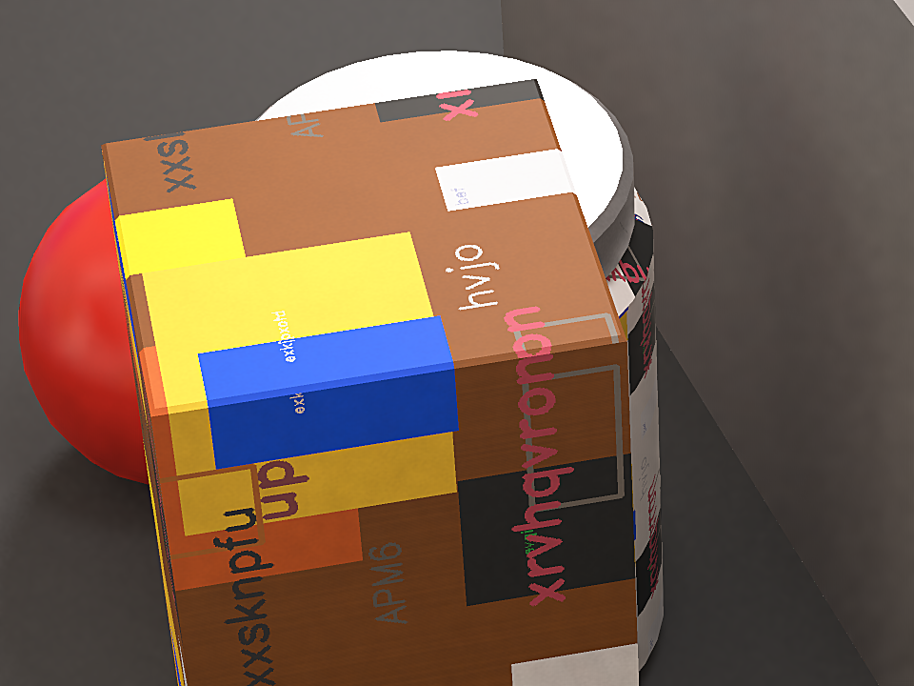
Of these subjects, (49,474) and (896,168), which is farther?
(49,474)

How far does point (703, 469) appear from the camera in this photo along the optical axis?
836 millimetres

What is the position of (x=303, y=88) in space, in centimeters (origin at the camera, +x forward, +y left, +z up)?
(74.6, 3.0, 5.0)

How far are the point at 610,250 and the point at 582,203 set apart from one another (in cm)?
1.0

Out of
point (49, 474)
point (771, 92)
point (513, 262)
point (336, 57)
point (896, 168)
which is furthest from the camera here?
point (336, 57)

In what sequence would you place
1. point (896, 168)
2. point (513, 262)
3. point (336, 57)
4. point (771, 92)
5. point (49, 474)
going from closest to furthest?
point (513, 262)
point (896, 168)
point (771, 92)
point (49, 474)
point (336, 57)

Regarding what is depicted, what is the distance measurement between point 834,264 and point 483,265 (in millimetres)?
158

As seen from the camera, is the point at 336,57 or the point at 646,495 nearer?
the point at 646,495

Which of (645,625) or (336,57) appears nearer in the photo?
(645,625)

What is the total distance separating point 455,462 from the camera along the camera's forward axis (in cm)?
59.4

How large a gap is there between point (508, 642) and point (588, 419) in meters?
0.05

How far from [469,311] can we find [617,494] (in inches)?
1.55

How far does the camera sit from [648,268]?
728 mm

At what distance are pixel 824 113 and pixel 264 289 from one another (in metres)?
0.17

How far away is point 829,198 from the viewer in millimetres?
734

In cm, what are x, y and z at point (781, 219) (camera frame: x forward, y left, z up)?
(76.7, -6.5, 2.5)

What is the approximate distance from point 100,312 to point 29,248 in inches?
4.59

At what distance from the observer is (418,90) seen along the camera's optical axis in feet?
2.44

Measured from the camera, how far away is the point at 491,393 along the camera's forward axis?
0.59 metres

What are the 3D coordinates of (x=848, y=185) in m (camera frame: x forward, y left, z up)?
(0.722, -0.074, 0.030)

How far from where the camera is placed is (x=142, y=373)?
590 millimetres

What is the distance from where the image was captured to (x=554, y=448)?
1.954 feet

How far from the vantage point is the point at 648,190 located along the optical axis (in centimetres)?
85.3
